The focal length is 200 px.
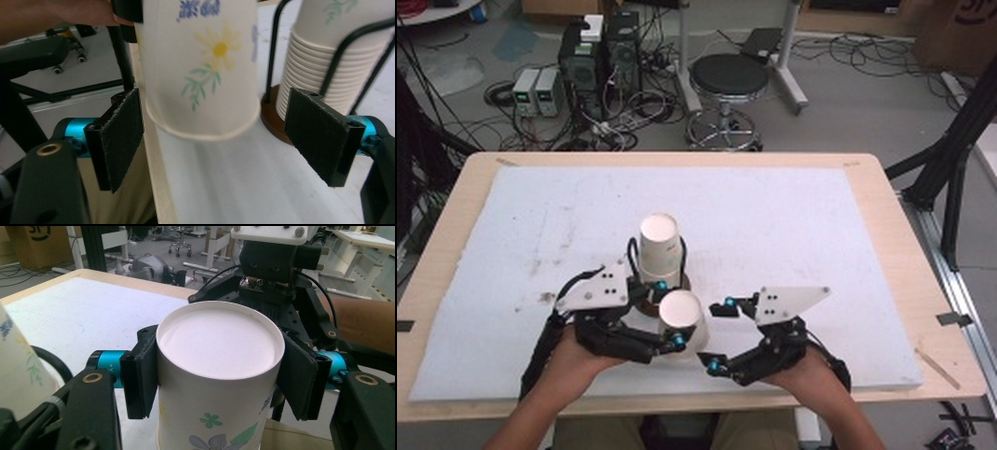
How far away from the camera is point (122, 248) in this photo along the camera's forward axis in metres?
2.625

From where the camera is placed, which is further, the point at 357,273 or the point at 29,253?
the point at 357,273

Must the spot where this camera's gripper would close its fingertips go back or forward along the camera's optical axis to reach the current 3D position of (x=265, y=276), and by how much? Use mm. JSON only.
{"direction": "forward", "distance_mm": 60}

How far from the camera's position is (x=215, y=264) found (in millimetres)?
2914

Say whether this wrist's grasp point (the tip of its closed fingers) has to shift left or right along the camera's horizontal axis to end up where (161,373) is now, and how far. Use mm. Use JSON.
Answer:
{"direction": "left", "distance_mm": 25}

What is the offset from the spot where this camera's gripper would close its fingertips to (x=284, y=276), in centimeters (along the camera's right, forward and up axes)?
(6.2, 5.1, 5.8)

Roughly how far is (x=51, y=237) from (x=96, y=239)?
1270 millimetres

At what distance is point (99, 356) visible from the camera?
3.24 inches

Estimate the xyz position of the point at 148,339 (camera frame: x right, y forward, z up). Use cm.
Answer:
(-2.1, 8.8, -0.1)

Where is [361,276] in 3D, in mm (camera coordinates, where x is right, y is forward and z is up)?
(2314, 2823, 872)

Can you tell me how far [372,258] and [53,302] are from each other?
3.581 meters

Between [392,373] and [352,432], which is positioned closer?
[352,432]

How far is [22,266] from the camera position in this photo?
214.3 cm

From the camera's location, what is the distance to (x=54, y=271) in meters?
2.138

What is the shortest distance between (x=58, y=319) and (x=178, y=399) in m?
0.412

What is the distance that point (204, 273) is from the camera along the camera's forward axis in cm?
248.0

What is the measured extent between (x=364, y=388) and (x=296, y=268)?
0.438ft

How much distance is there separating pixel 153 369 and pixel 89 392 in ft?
0.095

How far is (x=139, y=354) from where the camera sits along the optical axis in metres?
0.076

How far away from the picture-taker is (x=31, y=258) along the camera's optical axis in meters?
2.009

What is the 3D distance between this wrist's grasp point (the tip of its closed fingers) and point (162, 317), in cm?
34.5

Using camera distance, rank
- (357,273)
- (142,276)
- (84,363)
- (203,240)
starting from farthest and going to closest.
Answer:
(203,240) → (357,273) → (142,276) → (84,363)

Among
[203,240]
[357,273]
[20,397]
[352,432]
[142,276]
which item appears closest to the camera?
[352,432]

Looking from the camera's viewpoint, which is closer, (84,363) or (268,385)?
(268,385)

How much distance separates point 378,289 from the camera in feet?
8.047

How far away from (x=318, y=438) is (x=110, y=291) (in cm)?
54.8

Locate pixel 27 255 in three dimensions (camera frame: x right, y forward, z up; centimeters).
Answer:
(-170.1, 200.7, 82.4)
